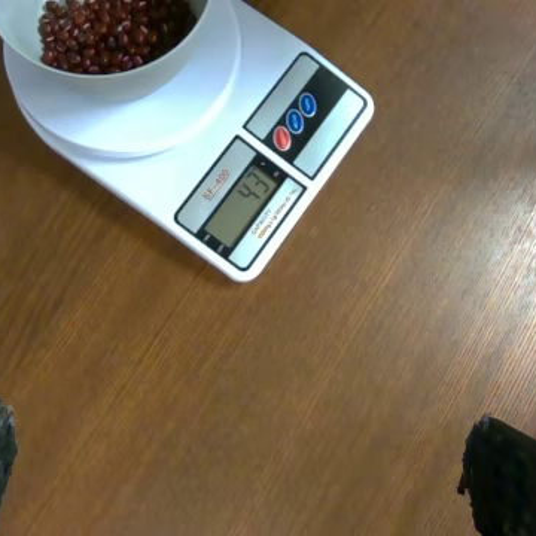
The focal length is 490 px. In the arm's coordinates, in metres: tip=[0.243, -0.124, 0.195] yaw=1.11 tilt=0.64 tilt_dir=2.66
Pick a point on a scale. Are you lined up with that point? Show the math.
Scale: pixel (219, 151)
Spot straight below the gripper: (241, 387)
Error right in the image ≈ -0.015 m
Error up in the image ≈ 0.143 m
Image right, in the arm's axes = (cos(yaw), sin(yaw)) = (cos(1.11), sin(1.11)) = (0.445, 0.896)
Image up, in the arm's axes = (-sin(yaw), cos(yaw)) = (-0.896, 0.445)
Move = error right × image right + error up × image up = -0.015 × (0.445, 0.896) + 0.143 × (-0.896, 0.445) = (-0.135, 0.050) m
Goal = tip + move = (0.243, -0.124) + (-0.135, 0.050) = (0.108, -0.074) m
Length of the move = √((-0.135)² + 0.050²) = 0.144 m
Lined up (within 0.02 m)? 0.144 ≥ 0.02, so no
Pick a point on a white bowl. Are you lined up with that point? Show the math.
White bowl: pixel (17, 37)
Spot straight below the gripper: (241, 387)
Error right in the image ≈ -0.120 m
Error up in the image ≈ 0.181 m
Image right, in the arm's axes = (cos(yaw), sin(yaw)) = (cos(1.11), sin(1.11)) = (0.445, 0.896)
Image up, in the arm's axes = (-sin(yaw), cos(yaw)) = (-0.896, 0.445)
Move = error right × image right + error up × image up = -0.120 × (0.445, 0.896) + 0.181 × (-0.896, 0.445) = (-0.216, -0.027) m
Goal = tip + move = (0.243, -0.124) + (-0.216, -0.027) = (0.027, -0.151) m
Length of the move = √((-0.216)² + (-0.027)²) = 0.218 m
Lined up (within 0.02 m)? 0.218 ≥ 0.02, so no
